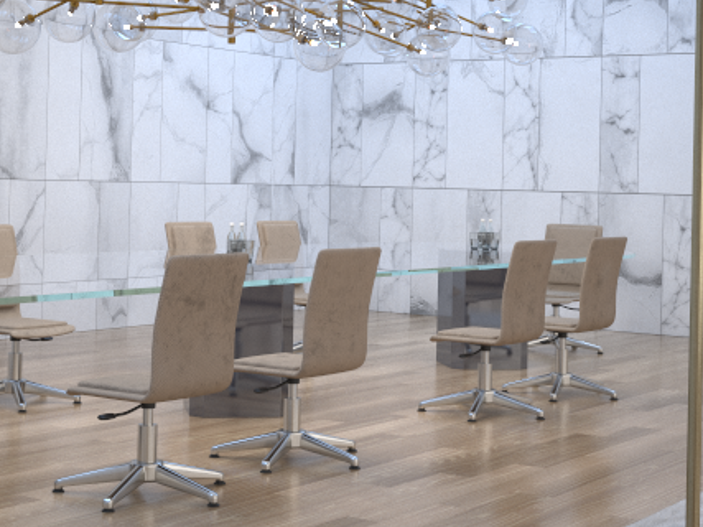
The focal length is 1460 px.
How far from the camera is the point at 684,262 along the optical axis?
1292 cm

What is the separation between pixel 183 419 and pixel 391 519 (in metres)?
2.45

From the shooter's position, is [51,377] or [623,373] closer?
[51,377]

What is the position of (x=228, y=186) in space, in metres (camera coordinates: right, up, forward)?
(-1.16, 0.72, 13.64)

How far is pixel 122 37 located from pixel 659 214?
6.62 m

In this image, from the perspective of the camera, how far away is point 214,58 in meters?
13.4

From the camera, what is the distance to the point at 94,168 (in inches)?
479

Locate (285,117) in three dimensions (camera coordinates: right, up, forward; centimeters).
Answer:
(-65, 144, 1433)

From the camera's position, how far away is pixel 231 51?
13.6 metres

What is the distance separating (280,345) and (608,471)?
207cm

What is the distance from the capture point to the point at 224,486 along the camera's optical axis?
6.22m

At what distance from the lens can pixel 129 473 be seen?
19.4 ft

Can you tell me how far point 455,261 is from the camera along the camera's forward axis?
28.8 feet

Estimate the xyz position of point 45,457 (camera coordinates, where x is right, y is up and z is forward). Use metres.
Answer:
(-1.40, -0.88, 6.76)

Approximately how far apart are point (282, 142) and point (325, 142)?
0.73 m

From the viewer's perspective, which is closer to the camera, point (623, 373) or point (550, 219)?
point (623, 373)

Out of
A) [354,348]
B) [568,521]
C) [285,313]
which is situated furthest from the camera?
[285,313]

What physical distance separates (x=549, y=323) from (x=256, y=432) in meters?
2.31

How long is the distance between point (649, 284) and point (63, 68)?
5.47 metres

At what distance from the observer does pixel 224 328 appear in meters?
5.99

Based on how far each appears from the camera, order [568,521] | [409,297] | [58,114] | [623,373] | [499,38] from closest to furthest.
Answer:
[568,521] < [499,38] < [623,373] < [58,114] < [409,297]

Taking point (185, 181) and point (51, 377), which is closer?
point (51, 377)

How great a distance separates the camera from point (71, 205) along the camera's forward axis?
12.0 metres
